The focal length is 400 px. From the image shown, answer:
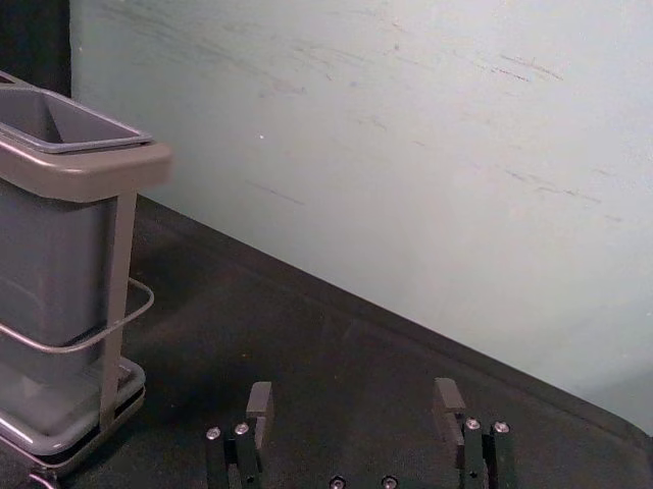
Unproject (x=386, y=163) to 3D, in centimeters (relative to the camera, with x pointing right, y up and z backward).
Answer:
(10.0, 13.6, -66.6)

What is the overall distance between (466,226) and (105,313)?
0.582 m

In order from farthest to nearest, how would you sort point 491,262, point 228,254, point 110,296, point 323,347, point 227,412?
point 491,262
point 228,254
point 323,347
point 227,412
point 110,296

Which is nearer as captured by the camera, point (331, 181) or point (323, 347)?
point (323, 347)

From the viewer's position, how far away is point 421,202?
0.670 meters

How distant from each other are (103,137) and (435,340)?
0.342 meters

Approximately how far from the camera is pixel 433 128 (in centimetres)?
62.5

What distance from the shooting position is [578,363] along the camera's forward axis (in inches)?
26.89

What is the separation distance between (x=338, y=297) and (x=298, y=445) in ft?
0.568

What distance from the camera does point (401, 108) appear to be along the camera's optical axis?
24.76 inches

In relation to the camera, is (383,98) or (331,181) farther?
(331,181)

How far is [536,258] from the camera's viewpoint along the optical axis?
64.3 cm

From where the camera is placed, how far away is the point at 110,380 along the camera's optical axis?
203 mm

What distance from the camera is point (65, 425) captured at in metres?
0.203

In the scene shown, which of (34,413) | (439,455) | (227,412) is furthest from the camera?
(439,455)

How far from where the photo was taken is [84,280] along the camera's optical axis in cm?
16.9

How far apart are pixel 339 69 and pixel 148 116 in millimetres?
391

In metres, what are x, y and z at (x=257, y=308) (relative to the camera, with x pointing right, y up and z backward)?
(-0.061, -0.056, -0.361)

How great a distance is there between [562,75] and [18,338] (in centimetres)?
65.3

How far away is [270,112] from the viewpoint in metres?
0.696

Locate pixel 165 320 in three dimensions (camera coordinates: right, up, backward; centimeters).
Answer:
(-12.6, -5.9, -31.6)

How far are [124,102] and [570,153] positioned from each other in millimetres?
788

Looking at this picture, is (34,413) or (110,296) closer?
(110,296)
